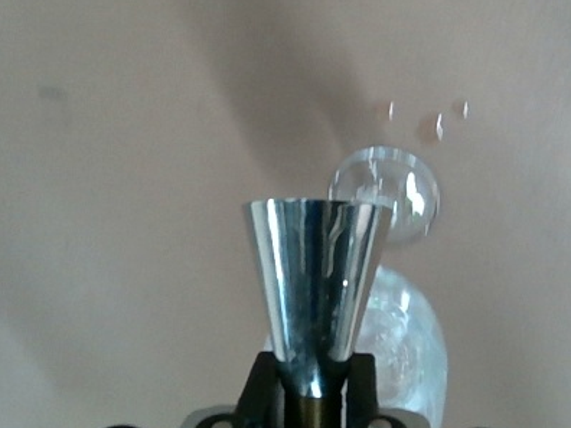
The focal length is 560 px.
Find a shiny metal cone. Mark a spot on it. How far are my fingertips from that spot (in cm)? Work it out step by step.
Where the fingertips would meet: pixel (314, 407), depth ≈ 16.4 cm
Shiny metal cone: pixel (317, 247), depth ≈ 13.3 cm
Ahead = object depth - fingertip depth = 13.3 - 16.4 = -3.1 cm
Right of the fingertips ≈ 0.3 cm
Down from the fingertips ≈ -5.0 cm
Straight-line distance = √(ahead² + right² + down²) = √((-3.1)² + 0.3² + (-5.0)²) = 5.9 cm
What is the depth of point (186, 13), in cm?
31.6
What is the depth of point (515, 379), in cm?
41.3
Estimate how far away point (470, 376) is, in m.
0.419
